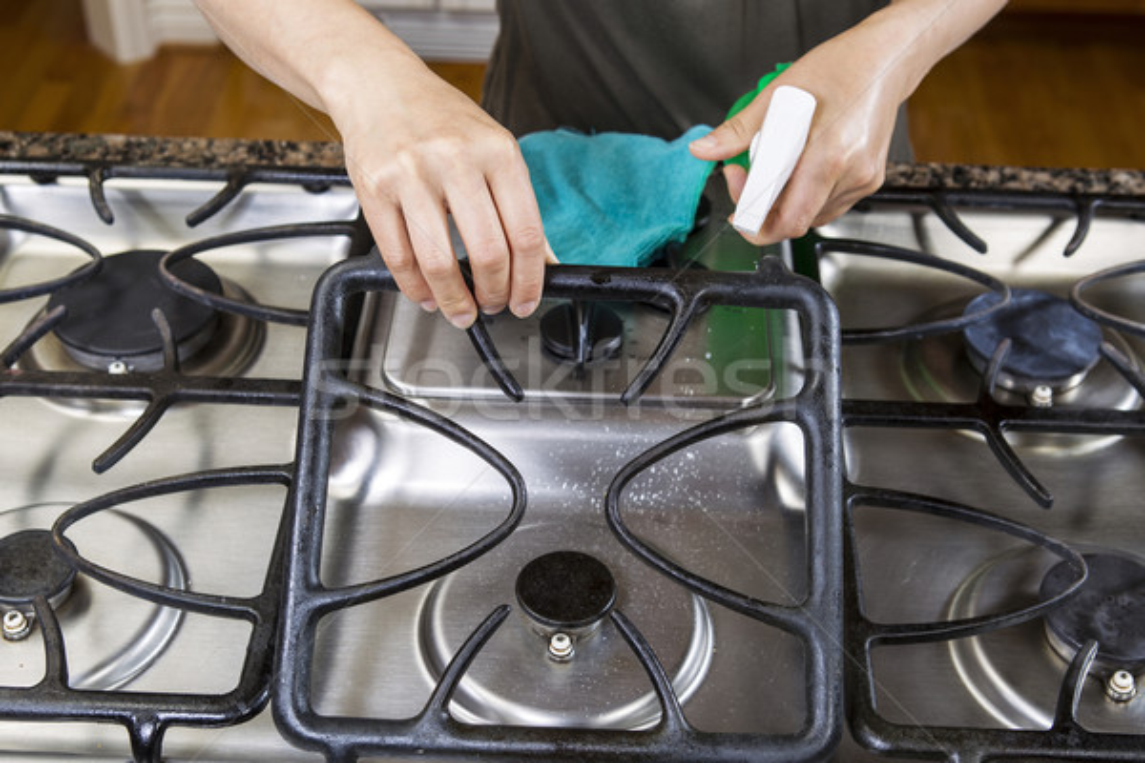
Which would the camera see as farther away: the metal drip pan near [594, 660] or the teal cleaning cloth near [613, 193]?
teal cleaning cloth
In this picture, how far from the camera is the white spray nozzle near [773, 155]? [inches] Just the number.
36.4
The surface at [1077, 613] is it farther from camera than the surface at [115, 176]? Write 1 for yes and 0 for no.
0
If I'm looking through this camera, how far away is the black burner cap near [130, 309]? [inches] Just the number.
41.2
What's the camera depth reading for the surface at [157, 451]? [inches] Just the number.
39.6
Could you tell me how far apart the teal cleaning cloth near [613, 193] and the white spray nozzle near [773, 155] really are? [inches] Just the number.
6.7
